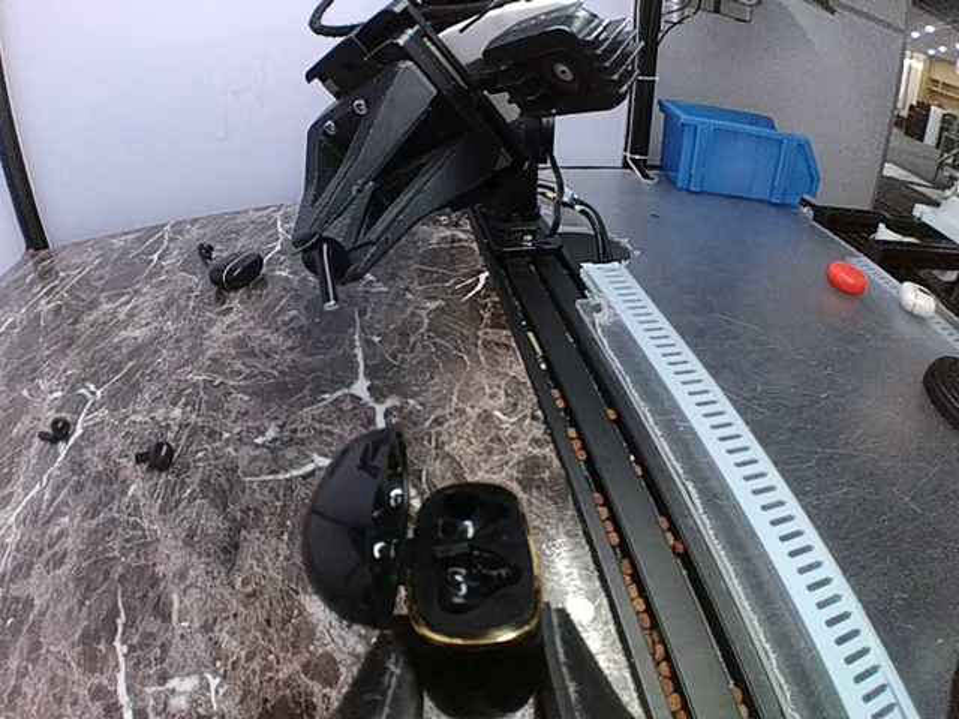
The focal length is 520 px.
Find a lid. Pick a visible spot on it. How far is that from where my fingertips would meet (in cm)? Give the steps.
Where the fingertips would meet: at (479, 633), depth ≈ 9.2 cm
Lid: at (354, 531), depth ≈ 8.4 cm
Forward = object depth − fingertip depth = 8.4 − 9.2 = -0.8 cm
Right of the fingertips ≈ -2.2 cm
Down from the fingertips ≈ -2.5 cm
Distance = √(forward² + right² + down²) = √((-0.8)² + (-2.2)² + (-2.5)²) = 3.4 cm
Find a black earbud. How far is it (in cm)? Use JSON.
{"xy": [158, 457], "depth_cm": 26.9}
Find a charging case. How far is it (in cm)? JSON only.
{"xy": [468, 562], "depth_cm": 8.5}
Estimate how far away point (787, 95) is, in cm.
86.4
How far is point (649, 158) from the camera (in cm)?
74.6
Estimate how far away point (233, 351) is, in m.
0.37
